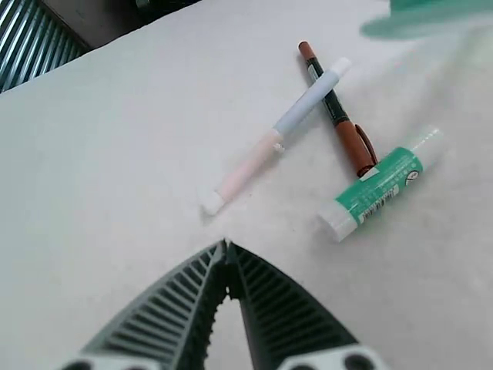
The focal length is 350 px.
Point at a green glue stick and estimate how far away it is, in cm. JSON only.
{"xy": [410, 159], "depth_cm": 18.2}
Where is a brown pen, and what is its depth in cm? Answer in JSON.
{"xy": [357, 144], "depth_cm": 20.3}
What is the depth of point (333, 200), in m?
0.180
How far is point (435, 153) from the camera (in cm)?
18.7
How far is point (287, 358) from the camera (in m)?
0.083
